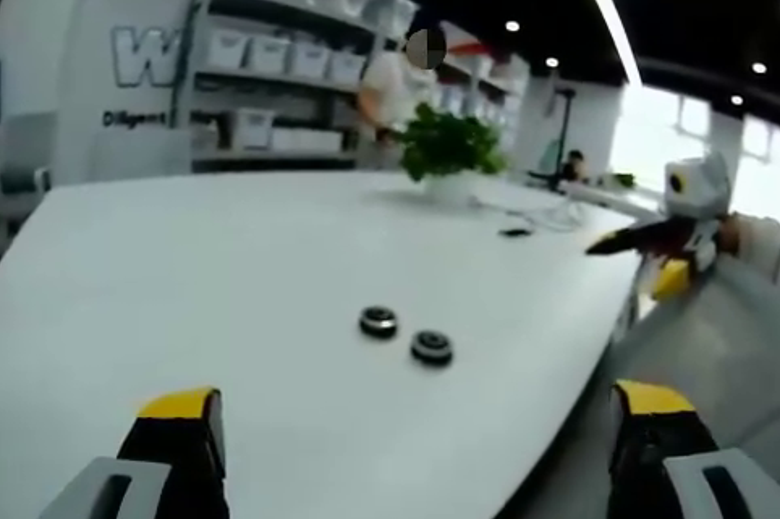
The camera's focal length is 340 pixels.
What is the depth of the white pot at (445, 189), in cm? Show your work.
Real size ≈ 15.1 cm
Edge pixels: (424, 189), (473, 189)
Size in the image = 473 - 424 = 49 px
Distance from the camera = focal length × real size / size in the image = 340 × 15.1 / 49 = 104.8 cm
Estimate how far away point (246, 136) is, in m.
2.230
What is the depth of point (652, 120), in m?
4.078
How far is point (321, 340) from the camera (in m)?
0.331
